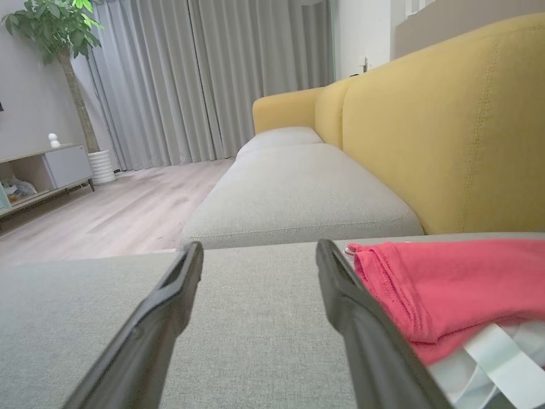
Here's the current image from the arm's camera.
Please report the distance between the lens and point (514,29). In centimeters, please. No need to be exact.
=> It's roughly 46 cm from the lens.
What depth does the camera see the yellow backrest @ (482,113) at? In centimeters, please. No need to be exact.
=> That's 48 cm.
